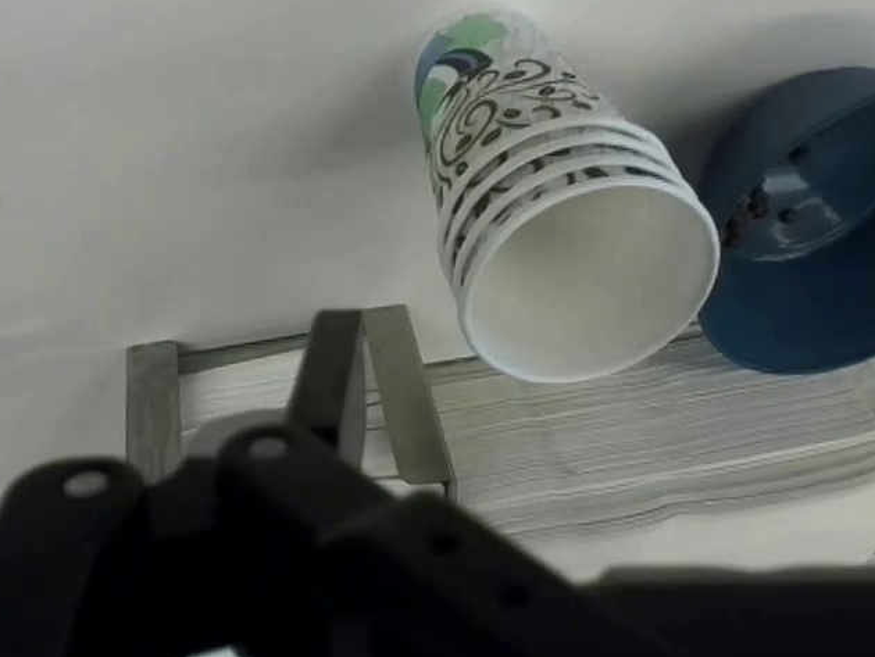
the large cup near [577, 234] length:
151 mm
